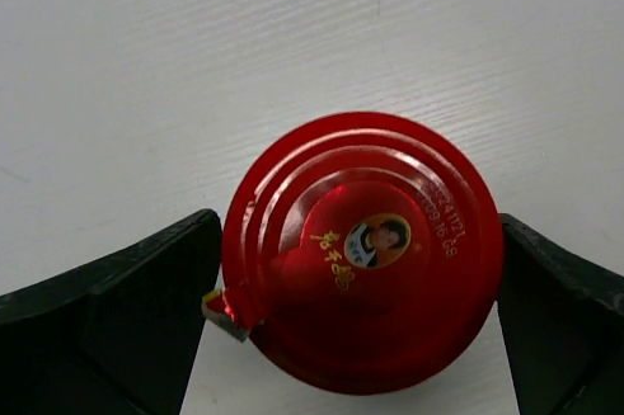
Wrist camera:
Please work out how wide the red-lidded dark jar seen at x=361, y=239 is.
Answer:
6.5 cm
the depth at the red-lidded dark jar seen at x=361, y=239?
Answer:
11.3 cm
